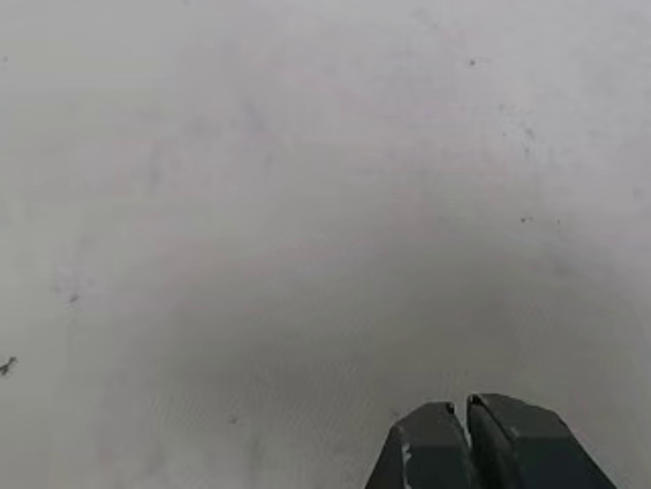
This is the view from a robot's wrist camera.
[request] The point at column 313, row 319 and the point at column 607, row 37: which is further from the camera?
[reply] the point at column 607, row 37
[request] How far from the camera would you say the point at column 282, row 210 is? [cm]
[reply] 12.8 cm
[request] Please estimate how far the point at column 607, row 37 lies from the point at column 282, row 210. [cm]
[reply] 7.2 cm
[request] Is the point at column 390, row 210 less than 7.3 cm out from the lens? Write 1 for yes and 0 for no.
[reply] 0
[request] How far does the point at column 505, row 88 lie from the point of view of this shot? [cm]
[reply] 14.4 cm
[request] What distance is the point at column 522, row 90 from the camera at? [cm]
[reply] 14.4 cm
